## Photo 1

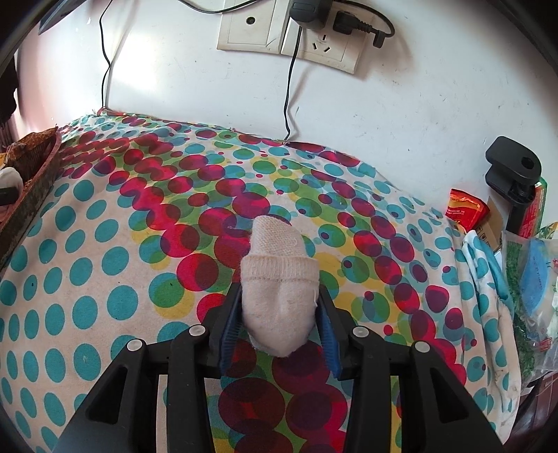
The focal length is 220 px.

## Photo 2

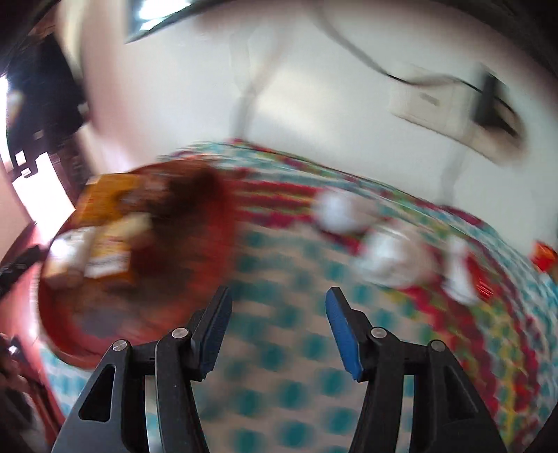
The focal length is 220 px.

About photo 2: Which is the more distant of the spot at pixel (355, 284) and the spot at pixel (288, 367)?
the spot at pixel (355, 284)
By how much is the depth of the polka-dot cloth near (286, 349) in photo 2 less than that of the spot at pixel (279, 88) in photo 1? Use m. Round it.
0.06 m
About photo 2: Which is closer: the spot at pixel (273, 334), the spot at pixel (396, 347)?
the spot at pixel (396, 347)
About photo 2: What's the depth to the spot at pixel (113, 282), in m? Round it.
0.18 m
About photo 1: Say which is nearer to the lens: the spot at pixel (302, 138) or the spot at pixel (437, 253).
the spot at pixel (437, 253)
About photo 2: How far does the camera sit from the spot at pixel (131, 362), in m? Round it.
0.06 m
